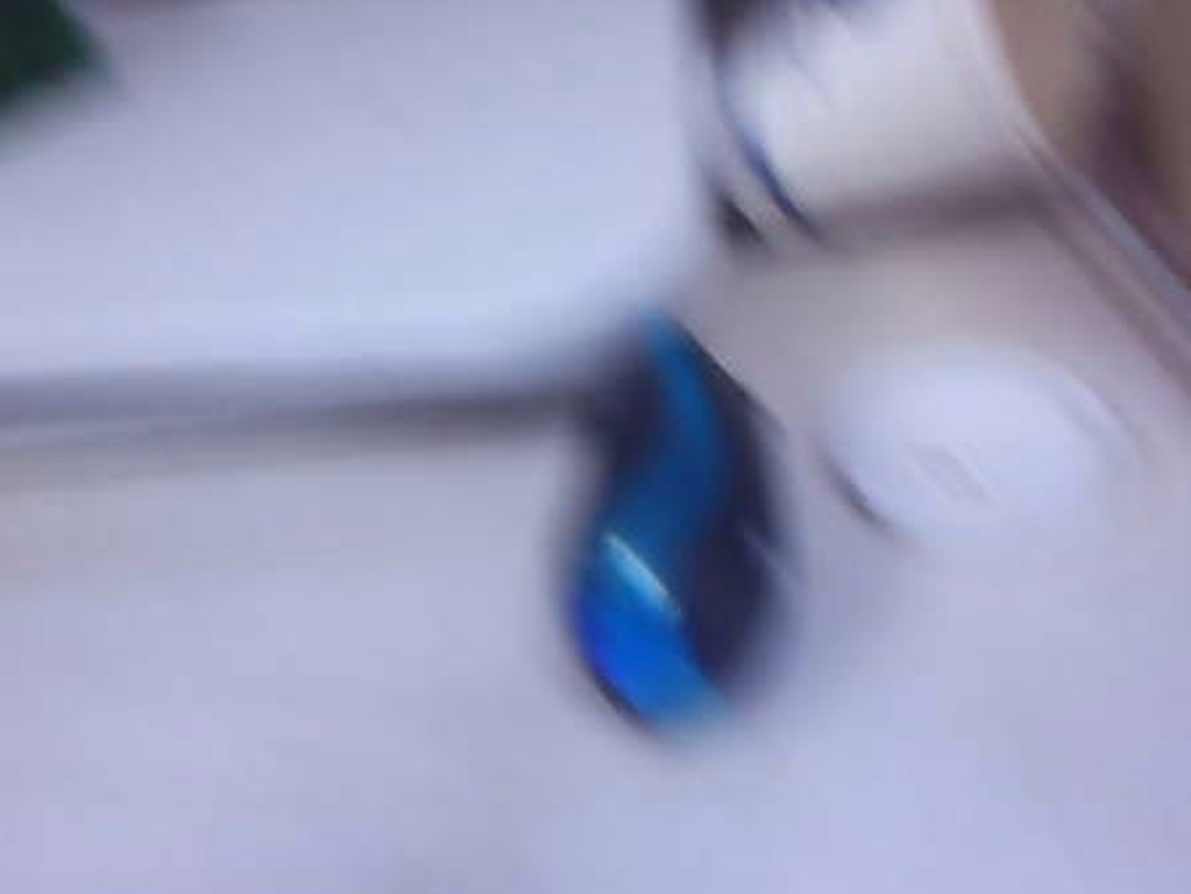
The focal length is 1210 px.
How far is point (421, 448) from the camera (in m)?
0.356
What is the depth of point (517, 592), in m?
0.307
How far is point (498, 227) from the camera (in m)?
0.325
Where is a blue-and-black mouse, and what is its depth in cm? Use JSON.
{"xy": [676, 546], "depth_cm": 24.1}
